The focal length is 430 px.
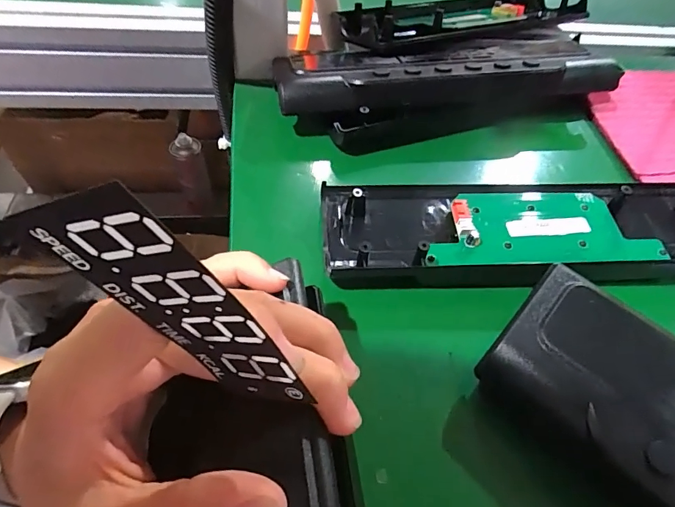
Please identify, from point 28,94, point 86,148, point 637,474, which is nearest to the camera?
point 637,474

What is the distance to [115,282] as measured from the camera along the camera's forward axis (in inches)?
3.77

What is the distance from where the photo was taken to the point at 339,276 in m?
0.22

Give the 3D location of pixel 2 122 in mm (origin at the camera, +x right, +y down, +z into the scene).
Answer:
(-689, -270, 894)

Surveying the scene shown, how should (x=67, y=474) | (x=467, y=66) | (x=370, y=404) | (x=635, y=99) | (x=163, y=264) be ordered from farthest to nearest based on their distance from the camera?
(x=635, y=99) > (x=467, y=66) > (x=370, y=404) > (x=67, y=474) > (x=163, y=264)

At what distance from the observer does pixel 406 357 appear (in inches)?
8.36

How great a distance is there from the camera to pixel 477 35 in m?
0.34

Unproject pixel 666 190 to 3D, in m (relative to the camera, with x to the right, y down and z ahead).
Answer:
(0.212, -0.040, 0.274)

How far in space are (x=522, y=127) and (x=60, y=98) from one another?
412 millimetres

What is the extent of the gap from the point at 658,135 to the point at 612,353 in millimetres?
222

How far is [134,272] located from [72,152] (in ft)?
3.39

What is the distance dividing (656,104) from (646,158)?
0.236 feet

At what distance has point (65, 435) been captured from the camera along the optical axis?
12.4 cm

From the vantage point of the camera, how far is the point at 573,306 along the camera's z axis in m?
0.19

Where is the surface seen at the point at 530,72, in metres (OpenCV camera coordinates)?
(0.132, -0.124, 0.292)

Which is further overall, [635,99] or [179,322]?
[635,99]

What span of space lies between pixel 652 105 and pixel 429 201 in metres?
0.22

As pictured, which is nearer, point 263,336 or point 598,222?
point 263,336

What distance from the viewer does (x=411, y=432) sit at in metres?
0.19

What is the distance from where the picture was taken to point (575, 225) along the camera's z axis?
9.75 inches

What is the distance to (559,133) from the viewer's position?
32.4 cm

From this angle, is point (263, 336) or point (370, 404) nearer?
point (263, 336)

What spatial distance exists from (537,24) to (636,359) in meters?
0.33
